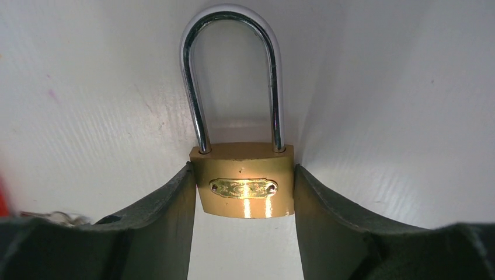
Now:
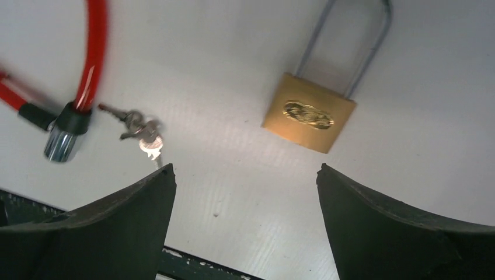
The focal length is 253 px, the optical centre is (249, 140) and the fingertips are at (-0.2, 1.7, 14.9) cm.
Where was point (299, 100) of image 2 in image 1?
[222, 177]
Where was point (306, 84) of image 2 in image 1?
[218, 157]
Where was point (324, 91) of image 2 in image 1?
[242, 158]
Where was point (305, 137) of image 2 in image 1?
[253, 210]
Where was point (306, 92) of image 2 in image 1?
[224, 166]
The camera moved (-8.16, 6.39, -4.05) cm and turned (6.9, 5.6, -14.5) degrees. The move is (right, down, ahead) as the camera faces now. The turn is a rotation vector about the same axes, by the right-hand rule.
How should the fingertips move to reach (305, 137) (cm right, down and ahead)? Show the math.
In image 1: (253, 210)
Lens distortion: small
With the camera's turn undone = (253, 210) rotated by (-6.9, -5.6, 14.5) degrees = (206, 240)
Parallax in y = 240 - 137 = 103 px
Pixels from centre = 240 - 140 = 100 px
Depth = (focal length * move down - pixels from centre * move ahead) / parallax = (253 * 6.39 - 100 * (-4.05)) / 103 = (1616.67 - (-405)) / 103 = 2021.67 / 103 = 19.6 cm
Right of the camera = (x - centre x) * depth / focal length = (305 - 249) * 19.6 / 253 = 4.3 cm
Down from the camera = (y - centre y) * depth / focal length = (137 - 140) * 19.6 / 253 = -0.2 cm
From the fingertips = (right, down, depth) - fingertips = (4.3, -0.2, 19.6) - (-0.2, 1.7, 14.9) = (4.5, -1.9, 4.7) cm
Is that point where the fingertips would close? no
